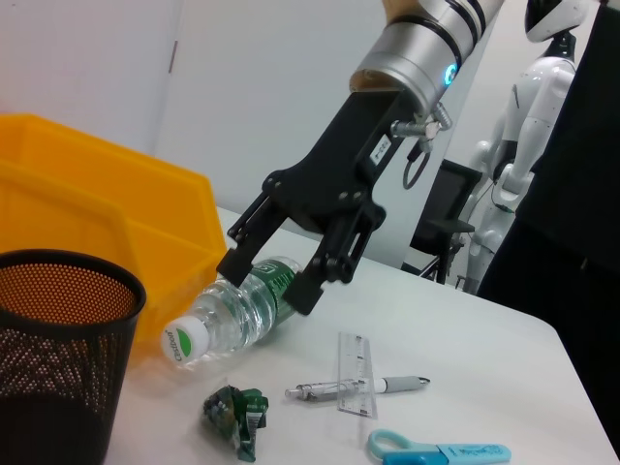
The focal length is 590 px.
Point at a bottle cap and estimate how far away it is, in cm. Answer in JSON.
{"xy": [186, 334], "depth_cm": 41.3}
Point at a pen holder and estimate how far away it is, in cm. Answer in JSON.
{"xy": [72, 305], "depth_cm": 34.2}
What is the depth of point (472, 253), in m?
1.841
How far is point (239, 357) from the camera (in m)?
0.481
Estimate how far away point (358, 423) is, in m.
0.442
